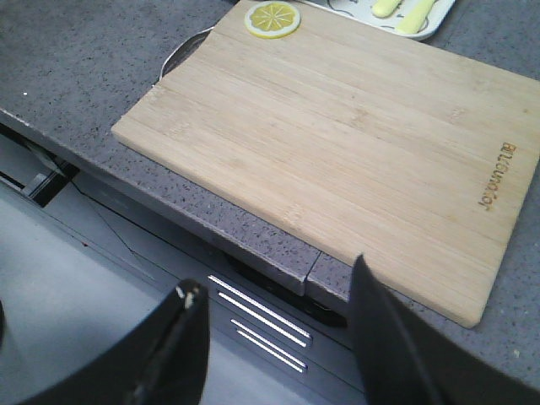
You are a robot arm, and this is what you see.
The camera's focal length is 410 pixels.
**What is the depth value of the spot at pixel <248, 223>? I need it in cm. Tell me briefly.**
It's about 33.5cm away.

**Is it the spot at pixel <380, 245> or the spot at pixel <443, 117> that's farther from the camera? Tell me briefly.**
The spot at pixel <443, 117>, by depth.

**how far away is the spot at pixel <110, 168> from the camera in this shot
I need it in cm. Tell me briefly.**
Around 37.1cm.

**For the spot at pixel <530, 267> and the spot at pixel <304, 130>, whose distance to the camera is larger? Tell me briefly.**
The spot at pixel <304, 130> is deeper.

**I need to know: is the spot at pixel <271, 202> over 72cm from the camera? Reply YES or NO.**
NO

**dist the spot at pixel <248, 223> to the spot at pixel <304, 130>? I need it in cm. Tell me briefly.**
Around 9.6cm, point to point.

